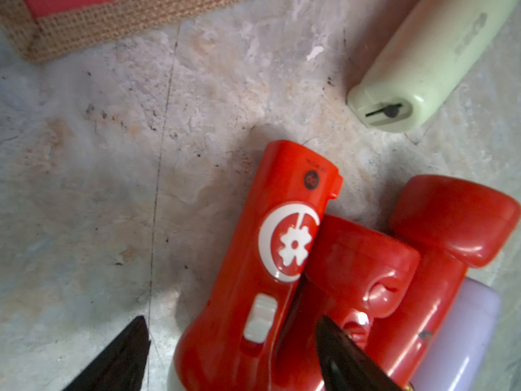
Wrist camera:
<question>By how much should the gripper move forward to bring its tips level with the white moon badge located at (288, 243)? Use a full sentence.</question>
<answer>In the gripper's forward direction, the gap from the tips to the white moon badge located at (288, 243) measures 1.3 centimeters.</answer>
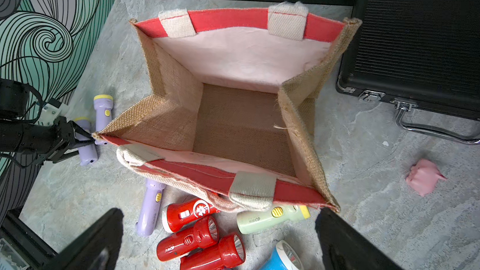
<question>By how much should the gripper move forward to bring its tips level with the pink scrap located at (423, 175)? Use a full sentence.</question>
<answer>In the gripper's forward direction, the gap from the tips to the pink scrap located at (423, 175) measures 15.6 centimeters.</answer>
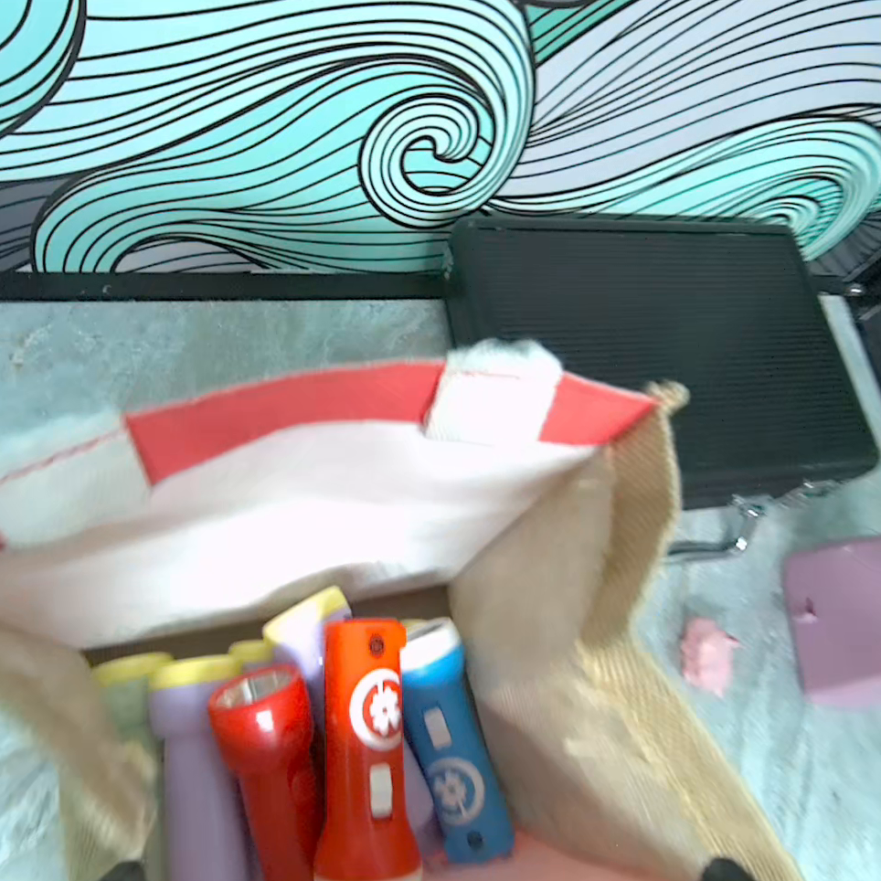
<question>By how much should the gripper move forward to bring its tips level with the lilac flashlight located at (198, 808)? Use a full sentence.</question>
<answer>In the gripper's forward direction, the gap from the tips to the lilac flashlight located at (198, 808) measures 14.5 centimeters.</answer>
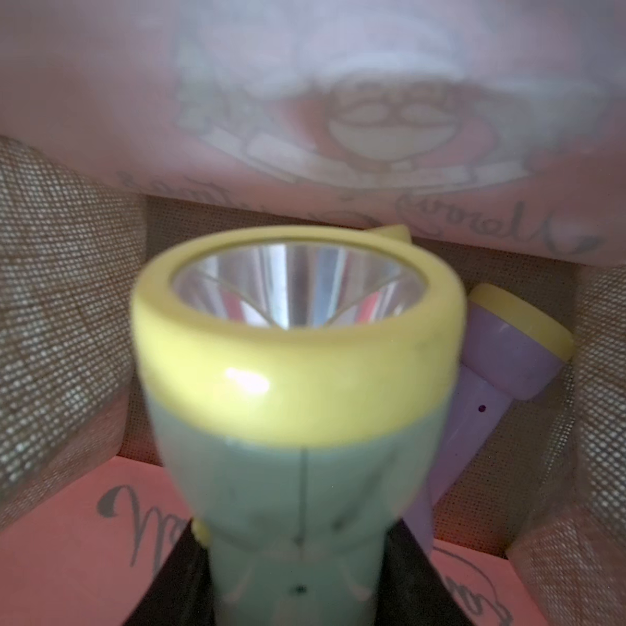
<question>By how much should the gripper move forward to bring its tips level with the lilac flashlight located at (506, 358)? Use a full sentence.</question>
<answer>In the gripper's forward direction, the gap from the tips to the lilac flashlight located at (506, 358) measures 5.6 centimeters.</answer>
